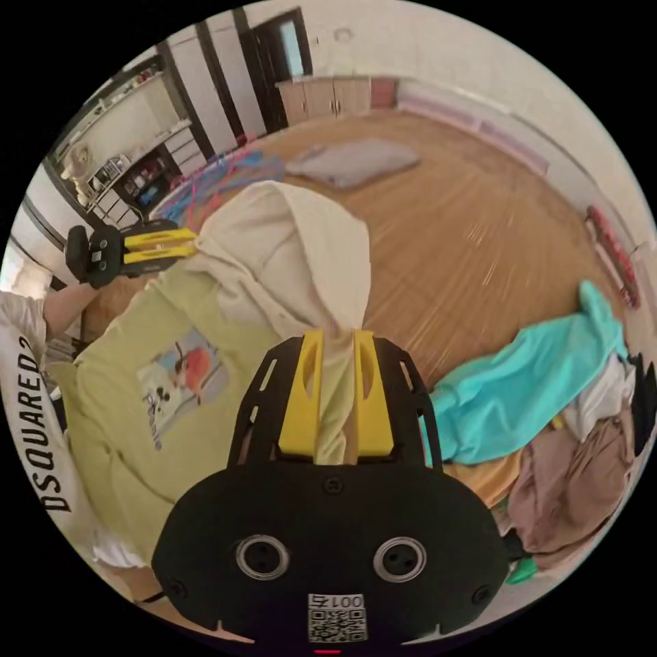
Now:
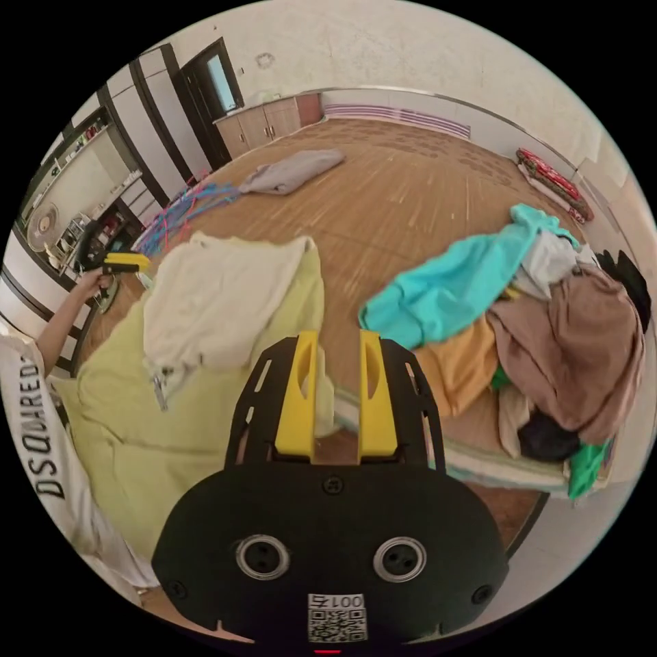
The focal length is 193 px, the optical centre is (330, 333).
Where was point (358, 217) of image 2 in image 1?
[428, 255]
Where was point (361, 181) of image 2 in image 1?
[435, 199]
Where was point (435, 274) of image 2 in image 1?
[496, 378]
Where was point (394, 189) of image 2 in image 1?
[473, 223]
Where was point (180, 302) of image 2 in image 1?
[185, 317]
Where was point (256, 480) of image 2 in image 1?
on the gripper
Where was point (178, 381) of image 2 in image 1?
[175, 415]
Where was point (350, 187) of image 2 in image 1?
[423, 203]
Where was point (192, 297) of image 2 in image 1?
[200, 314]
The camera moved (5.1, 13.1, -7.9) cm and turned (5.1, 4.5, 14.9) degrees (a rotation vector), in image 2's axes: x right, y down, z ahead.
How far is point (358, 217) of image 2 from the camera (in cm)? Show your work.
In image 1: (428, 255)
Lens distortion: too large to triangulate
Depth by eye ≈ 44.4 cm
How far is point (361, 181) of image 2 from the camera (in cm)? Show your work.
In image 1: (435, 199)
Lens distortion: too large to triangulate
Depth by eye ≈ 53.2 cm
